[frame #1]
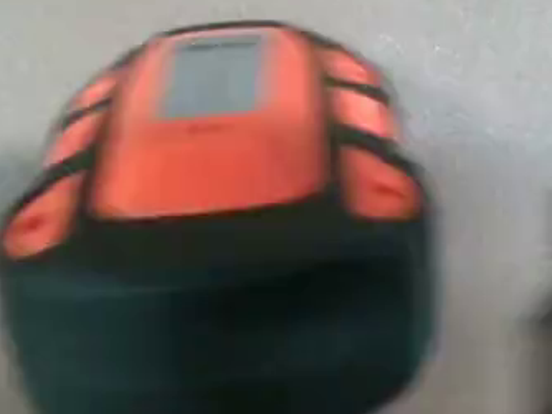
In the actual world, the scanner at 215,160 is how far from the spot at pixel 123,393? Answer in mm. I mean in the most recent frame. approximately 35 millimeters
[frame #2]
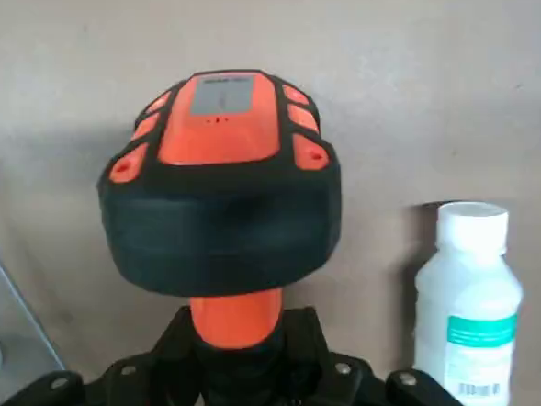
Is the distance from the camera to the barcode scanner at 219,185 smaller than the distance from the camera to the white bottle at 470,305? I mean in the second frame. yes
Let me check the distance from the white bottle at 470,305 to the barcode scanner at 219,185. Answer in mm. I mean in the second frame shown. approximately 138 millimeters
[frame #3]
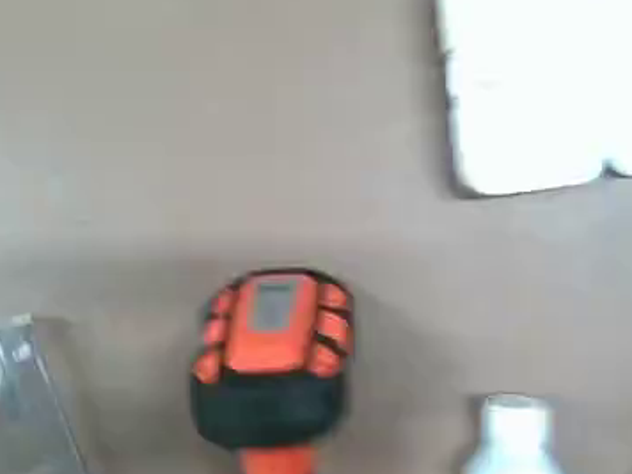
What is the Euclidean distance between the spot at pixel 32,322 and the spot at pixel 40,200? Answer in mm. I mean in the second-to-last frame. approximately 73 millimeters
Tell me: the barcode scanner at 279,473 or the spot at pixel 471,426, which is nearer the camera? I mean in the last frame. the barcode scanner at 279,473
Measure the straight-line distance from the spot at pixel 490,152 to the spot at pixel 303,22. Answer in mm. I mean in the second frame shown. approximately 113 millimeters
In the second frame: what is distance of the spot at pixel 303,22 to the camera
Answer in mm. approximately 164 millimeters
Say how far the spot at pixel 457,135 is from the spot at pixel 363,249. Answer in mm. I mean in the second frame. approximately 74 millimeters
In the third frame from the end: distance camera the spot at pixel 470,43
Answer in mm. approximately 163 millimeters
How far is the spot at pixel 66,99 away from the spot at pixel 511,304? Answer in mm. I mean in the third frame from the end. approximately 131 millimeters
